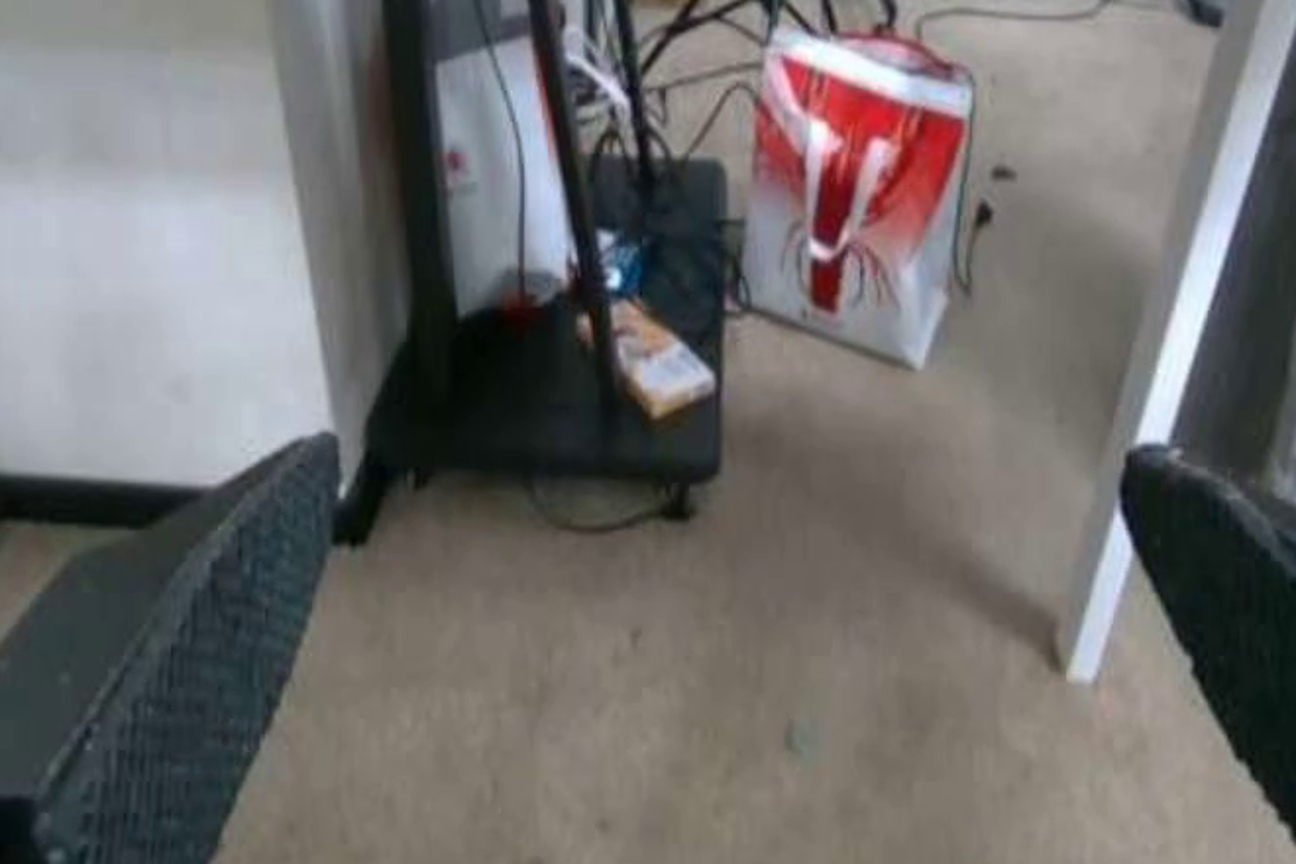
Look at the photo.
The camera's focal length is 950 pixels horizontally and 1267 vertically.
Let me know whether the bag @ [861, 132] exceeds 0.1m in width.
(A) Yes
(B) No
(A)
Report the depth value at the black stand @ [501, 393].
(A) 5.04m
(B) 1.17m
(C) 2.43m
(B)
